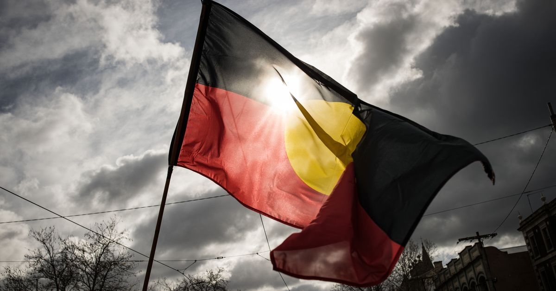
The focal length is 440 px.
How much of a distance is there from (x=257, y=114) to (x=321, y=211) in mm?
2110

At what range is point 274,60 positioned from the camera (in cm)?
622

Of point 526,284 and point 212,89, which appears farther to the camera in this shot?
point 526,284

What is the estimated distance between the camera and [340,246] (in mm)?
4363

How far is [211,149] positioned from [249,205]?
1.00 meters

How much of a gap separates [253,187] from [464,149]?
2.79 metres

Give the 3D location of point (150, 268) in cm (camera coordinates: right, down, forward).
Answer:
(-143, 137, 488)

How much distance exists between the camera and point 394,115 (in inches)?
215

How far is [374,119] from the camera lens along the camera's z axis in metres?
5.36

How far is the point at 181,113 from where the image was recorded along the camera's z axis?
596cm

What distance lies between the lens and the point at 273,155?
6082 mm

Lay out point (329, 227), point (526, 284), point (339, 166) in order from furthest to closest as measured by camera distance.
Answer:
point (526, 284)
point (339, 166)
point (329, 227)

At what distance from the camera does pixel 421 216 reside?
414cm

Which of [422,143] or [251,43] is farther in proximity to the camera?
[251,43]

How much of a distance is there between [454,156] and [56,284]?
105ft

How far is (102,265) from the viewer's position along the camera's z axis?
1209 inches

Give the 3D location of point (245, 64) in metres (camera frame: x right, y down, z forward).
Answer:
(-0.48, -1.18, 6.33)

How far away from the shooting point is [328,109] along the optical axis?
5.91 m

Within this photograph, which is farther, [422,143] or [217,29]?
[217,29]

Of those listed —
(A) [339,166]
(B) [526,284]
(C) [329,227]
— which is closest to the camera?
(C) [329,227]

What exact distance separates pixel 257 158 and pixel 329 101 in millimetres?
1271

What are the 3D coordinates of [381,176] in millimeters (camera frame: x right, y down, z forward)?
(1134, 336, 4785)

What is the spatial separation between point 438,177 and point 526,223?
41515mm
